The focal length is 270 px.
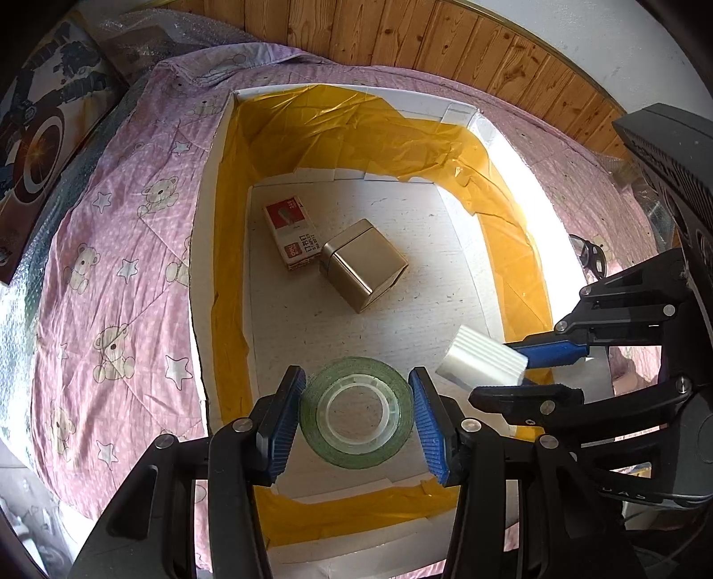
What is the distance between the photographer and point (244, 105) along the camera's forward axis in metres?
0.162

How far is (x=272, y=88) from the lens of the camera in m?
0.158

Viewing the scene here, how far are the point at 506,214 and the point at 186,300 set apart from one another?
29.1 cm

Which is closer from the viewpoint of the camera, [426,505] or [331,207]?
[426,505]

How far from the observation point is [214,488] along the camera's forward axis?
0.049 m

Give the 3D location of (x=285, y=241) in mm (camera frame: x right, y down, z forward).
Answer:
(-61, -53, 229)

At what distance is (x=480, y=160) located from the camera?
8.71 inches

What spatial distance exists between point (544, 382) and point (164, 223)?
1.277 feet

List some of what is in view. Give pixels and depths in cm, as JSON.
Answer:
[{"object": "tape roll", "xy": [355, 412], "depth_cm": 20.1}, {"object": "box", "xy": [214, 250], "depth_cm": 14.0}]

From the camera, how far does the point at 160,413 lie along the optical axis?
0.173 metres

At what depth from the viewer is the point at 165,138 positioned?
26.0cm

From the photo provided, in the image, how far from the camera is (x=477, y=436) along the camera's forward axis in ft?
0.231

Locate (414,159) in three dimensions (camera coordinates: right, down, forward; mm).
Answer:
(63, -154, 263)

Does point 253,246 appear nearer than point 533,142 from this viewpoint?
Yes

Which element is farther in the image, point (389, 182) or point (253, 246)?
point (389, 182)

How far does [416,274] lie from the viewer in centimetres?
25.7

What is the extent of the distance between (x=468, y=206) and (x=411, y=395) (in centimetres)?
22.4

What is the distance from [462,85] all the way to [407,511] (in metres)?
0.716
